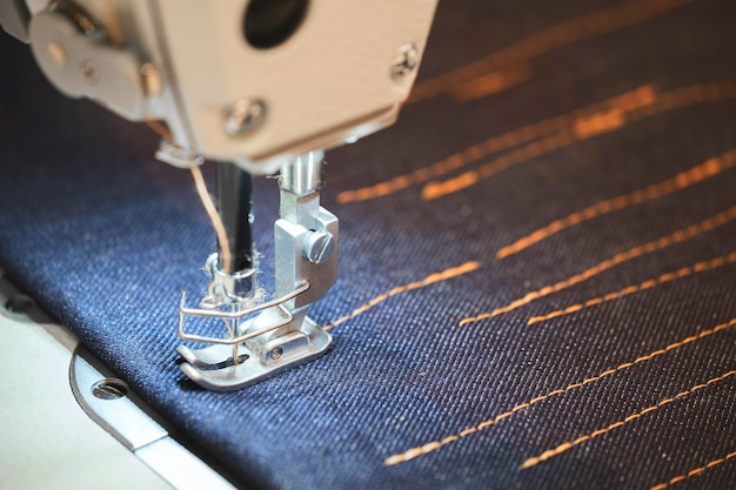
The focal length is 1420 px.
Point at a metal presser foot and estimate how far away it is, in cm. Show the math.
Pixel: (245, 300)
Edge pixels: (223, 389), (320, 152)
Span in pixels = sqrt((320 - 223)^2 + (389 - 152)^2) = 256 px
Real span: about 4.5 cm
Depth = focal length * real span / span in pixels = 1420 * 4.5 / 256 = 25.0 cm
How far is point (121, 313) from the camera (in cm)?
27.2
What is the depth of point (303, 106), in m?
0.216
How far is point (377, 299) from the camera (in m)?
0.286
